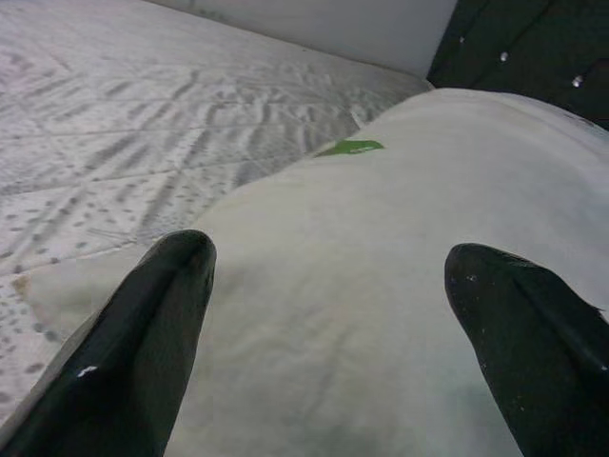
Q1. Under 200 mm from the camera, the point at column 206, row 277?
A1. yep

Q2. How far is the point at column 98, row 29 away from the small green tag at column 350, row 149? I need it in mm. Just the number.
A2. 844

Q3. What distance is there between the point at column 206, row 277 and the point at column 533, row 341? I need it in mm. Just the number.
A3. 71

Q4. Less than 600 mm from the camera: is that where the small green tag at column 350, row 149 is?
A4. yep

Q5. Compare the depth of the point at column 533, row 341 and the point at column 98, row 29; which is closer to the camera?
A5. point at column 533, row 341

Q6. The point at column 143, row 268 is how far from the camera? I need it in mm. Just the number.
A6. 77

